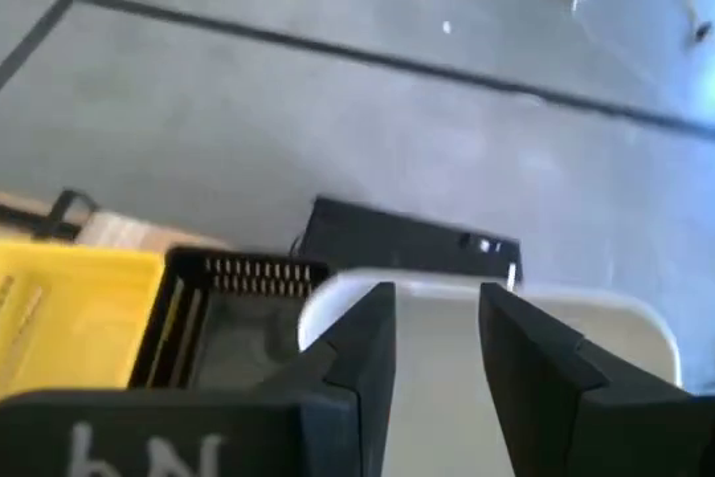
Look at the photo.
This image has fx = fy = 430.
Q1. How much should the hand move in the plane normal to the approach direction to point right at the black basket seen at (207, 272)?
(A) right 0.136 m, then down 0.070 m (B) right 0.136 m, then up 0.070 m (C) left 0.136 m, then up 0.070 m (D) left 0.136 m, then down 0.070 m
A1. (D) left 0.136 m, then down 0.070 m

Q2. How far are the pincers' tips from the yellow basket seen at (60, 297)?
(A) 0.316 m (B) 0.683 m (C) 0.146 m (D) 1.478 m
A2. (A) 0.316 m

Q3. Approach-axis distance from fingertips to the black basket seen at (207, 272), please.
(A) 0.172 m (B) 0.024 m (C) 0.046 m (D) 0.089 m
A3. (A) 0.172 m

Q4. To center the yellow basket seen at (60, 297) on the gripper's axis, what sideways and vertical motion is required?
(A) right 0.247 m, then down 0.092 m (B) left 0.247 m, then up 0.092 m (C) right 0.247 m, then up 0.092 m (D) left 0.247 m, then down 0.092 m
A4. (D) left 0.247 m, then down 0.092 m

